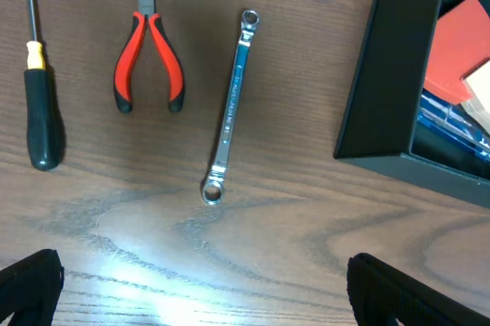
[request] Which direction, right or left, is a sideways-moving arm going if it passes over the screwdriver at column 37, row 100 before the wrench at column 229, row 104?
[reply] Right.
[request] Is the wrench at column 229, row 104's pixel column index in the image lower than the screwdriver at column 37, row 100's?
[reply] No.
